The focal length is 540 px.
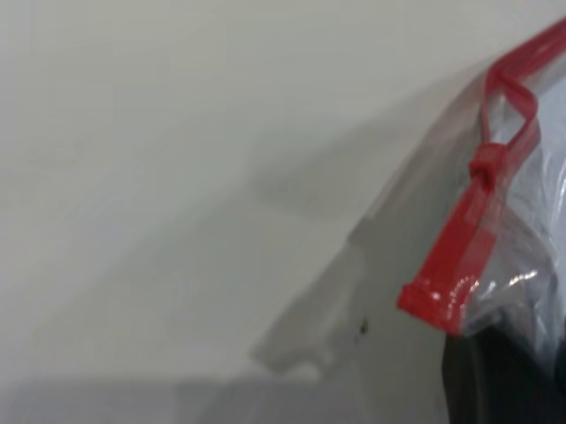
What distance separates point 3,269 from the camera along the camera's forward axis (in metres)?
0.143

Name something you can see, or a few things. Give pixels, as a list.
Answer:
- bag (531, 291)
